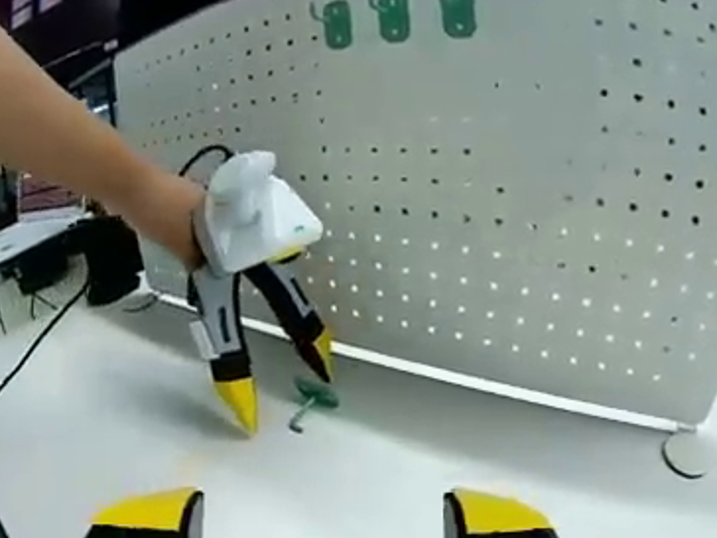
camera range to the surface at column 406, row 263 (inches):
14
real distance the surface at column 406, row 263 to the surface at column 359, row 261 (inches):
2
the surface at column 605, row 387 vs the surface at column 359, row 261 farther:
surface at column 359, row 261
